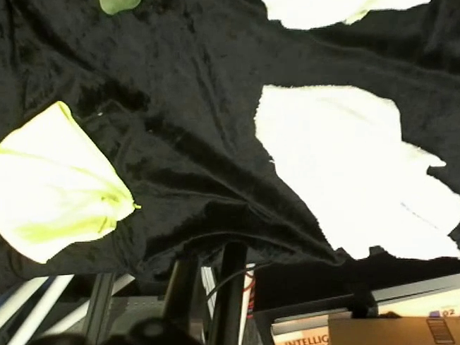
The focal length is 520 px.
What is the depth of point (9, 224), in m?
0.593
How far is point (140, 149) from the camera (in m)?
0.604
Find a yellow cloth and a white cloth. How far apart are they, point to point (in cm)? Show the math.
Yellow cloth: pixel (58, 198), depth ≈ 59.7 cm
White cloth: pixel (328, 131), depth ≈ 55.3 cm
Gap in the image plane ≈ 31.2 cm
Depth gap = 59.7 - 55.3 = 4.4 cm
Distance = sqrt(gap in the image plane^2 + depth gap^2) = sqrt(31.2^2 + 4.4^2) = 31.5 cm
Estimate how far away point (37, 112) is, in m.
0.588
